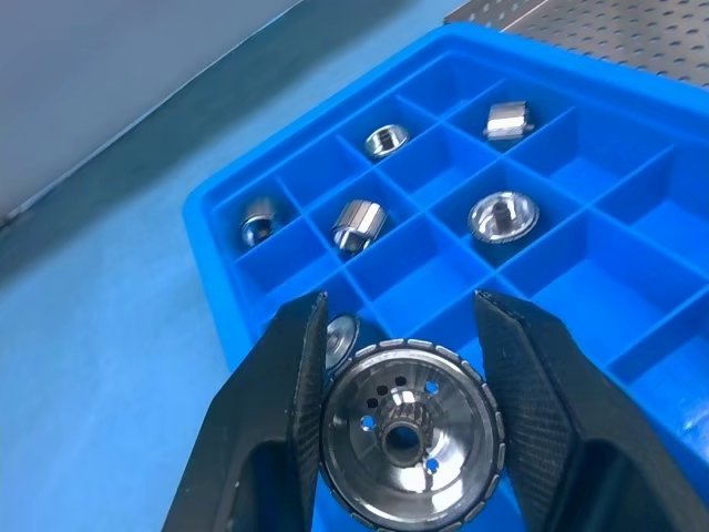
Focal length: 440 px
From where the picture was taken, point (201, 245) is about 10.2 inches away.
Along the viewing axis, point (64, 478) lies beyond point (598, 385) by 8.2 inches.
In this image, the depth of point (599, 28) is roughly 13.4 inches.
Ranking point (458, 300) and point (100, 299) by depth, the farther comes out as point (100, 299).
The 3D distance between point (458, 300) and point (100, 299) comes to 12.8 inches.
